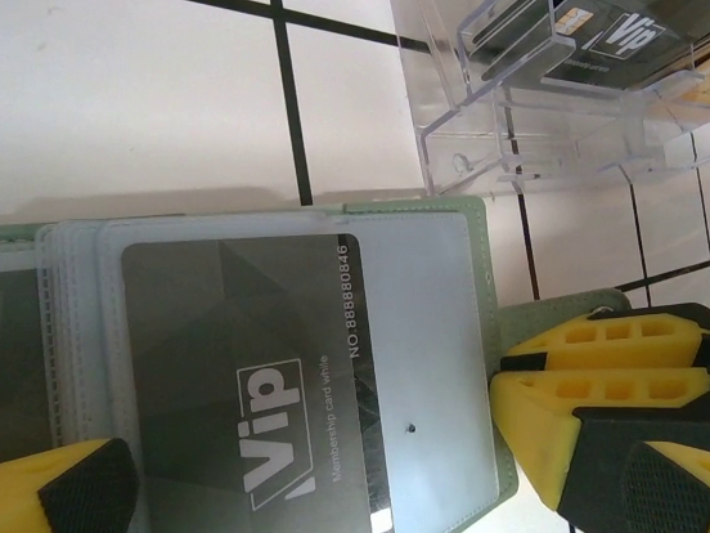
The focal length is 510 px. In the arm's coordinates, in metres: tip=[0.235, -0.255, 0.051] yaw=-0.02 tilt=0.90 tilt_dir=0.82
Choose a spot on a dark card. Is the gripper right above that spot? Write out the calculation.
Dark card: at (241, 325)
Where the gripper would land: (299, 445)
Offset right in the image ≈ -0.016 m
Offset up in the image ≈ 0.027 m
Image right, in the arm's axes = (cos(yaw), sin(yaw)) = (cos(-0.02), sin(-0.02)) = (1.000, -0.020)
Image up, in the arm's axes = (-sin(yaw), cos(yaw)) = (0.020, 1.000)
Move = offset right × image right + offset up × image up = -0.016 × (1.000, -0.020) + 0.027 × (0.020, 1.000) = (-0.015, 0.027) m
Target = tip + move = (0.235, -0.255) + (-0.015, 0.027) = (0.220, -0.228) m
Distance to move = √((-0.015)² + 0.027²) = 0.031 m
Lined up (within 0.02 m)? 0.031 ≥ 0.02, so no
